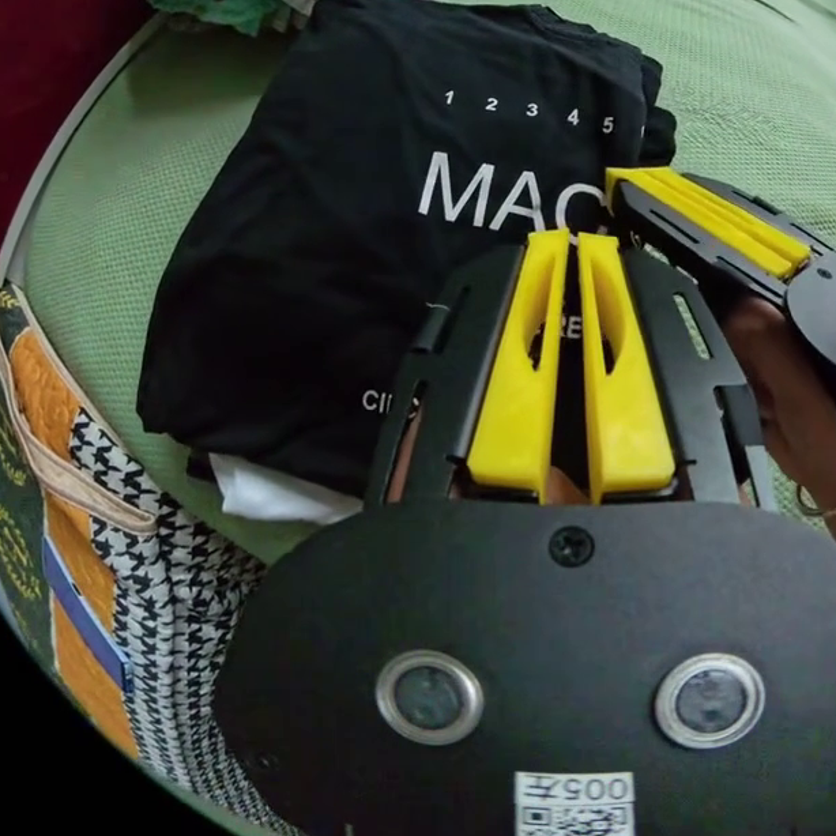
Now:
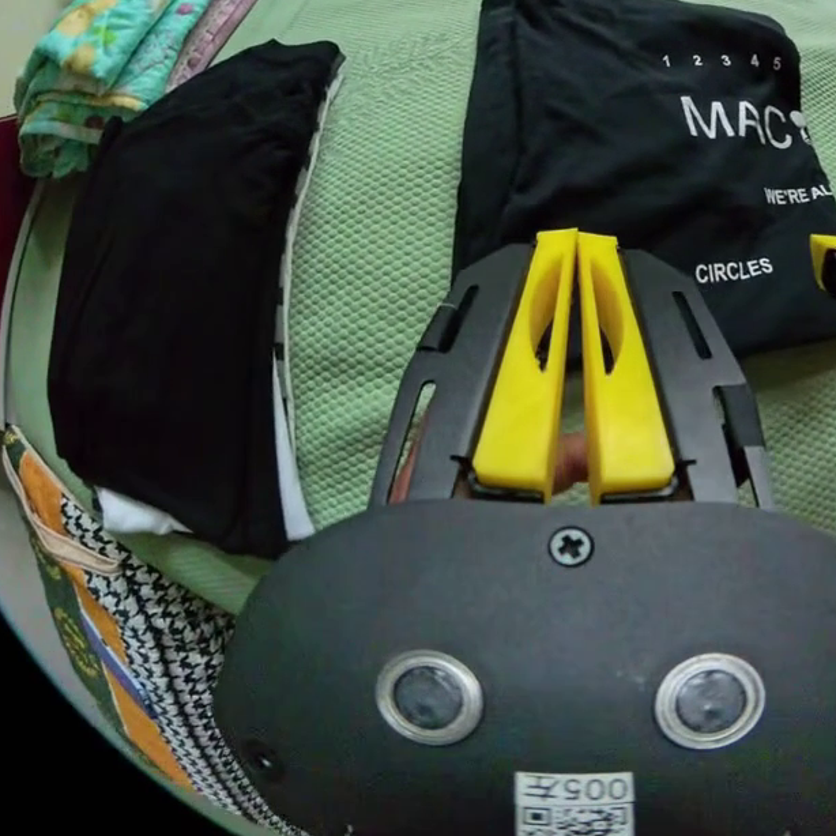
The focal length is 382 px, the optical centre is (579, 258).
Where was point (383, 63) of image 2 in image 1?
[673, 98]
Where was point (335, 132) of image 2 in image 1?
hidden
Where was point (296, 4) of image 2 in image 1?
out of view
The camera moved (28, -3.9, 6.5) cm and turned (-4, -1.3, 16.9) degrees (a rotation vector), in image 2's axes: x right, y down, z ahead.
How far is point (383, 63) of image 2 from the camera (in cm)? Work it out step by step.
In image 1: (673, 98)
Lens distortion: too large to triangulate
Estimated depth ≈ 36.3 cm
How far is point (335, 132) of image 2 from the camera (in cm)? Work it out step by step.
In image 1: hidden, so can't triangulate
Estimated depth ≈ 32.6 cm
